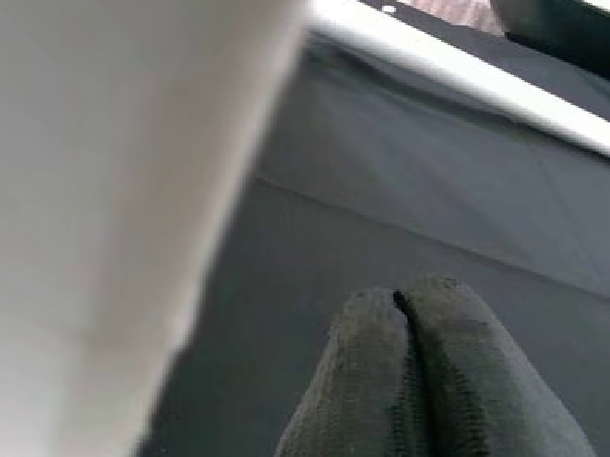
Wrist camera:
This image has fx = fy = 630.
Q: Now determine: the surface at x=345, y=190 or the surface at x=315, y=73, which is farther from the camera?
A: surface at x=315, y=73
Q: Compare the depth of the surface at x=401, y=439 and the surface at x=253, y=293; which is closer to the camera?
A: surface at x=401, y=439
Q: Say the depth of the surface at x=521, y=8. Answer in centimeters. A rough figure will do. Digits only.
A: 86
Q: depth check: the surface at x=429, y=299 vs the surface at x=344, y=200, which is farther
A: surface at x=344, y=200
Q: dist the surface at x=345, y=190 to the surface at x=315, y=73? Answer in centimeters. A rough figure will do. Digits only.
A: 16
